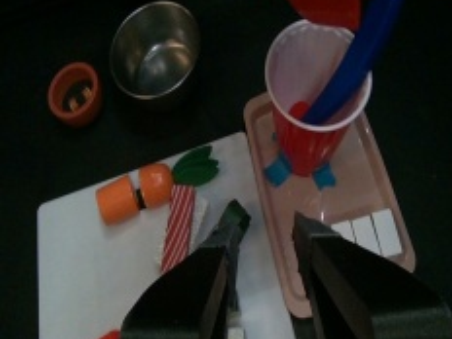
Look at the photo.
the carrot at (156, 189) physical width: 1.3 in
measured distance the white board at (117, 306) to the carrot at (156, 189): 4.0 in
